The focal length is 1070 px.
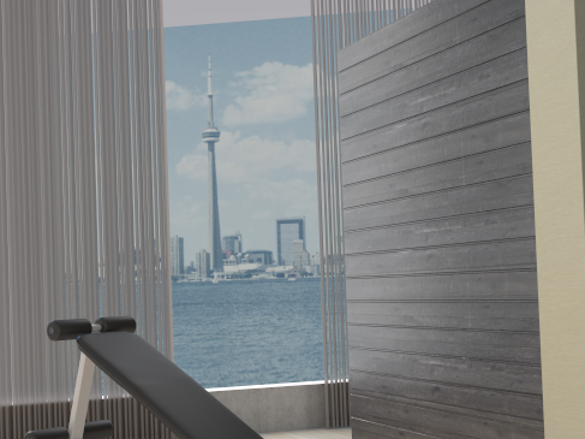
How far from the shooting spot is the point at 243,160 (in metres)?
35.8

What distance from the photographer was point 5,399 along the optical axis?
5.58m

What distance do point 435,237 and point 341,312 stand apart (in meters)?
1.51

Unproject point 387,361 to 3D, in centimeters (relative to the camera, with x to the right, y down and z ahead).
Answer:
(48, 72, 543)

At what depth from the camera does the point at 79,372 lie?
4367 millimetres

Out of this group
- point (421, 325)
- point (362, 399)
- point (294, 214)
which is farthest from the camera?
point (294, 214)

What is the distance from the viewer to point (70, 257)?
19.1 ft

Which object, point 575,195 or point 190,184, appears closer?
point 575,195

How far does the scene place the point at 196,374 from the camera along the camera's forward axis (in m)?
35.6

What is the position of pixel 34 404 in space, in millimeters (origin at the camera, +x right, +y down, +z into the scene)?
(-1384, 991, 5636)

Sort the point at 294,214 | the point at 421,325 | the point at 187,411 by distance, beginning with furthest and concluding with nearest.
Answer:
1. the point at 294,214
2. the point at 421,325
3. the point at 187,411

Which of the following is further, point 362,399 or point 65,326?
point 362,399

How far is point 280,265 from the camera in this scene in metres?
35.4

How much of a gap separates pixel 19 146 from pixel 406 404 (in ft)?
8.11

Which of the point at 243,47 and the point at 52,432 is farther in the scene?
the point at 243,47

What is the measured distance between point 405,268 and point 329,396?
1.43 metres

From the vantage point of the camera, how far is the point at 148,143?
5.98 m

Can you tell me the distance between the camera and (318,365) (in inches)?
1381

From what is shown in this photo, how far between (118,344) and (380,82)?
2.06 meters

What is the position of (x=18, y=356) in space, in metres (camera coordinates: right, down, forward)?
(-1.46, 0.73, 5.63)

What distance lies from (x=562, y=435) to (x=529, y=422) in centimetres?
169

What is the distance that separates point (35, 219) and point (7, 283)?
373 mm

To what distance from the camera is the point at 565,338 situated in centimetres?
264
